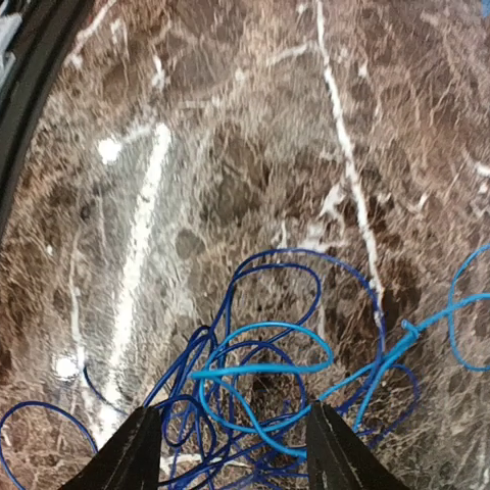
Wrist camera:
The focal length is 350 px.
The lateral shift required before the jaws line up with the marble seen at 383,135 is 9.0 centimetres to the right.
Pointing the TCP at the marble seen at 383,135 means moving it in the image up.
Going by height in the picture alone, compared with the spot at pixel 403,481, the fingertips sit higher.
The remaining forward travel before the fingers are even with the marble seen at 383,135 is 13.9 centimetres.
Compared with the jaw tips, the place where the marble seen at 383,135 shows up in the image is higher.
